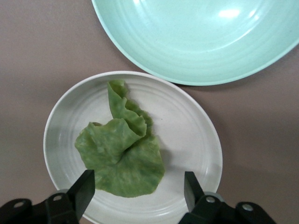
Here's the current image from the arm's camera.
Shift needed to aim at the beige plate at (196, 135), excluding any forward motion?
right: 5.9 centimetres, then up: 3.6 centimetres
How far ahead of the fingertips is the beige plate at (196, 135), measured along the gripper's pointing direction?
approximately 3.5 centimetres
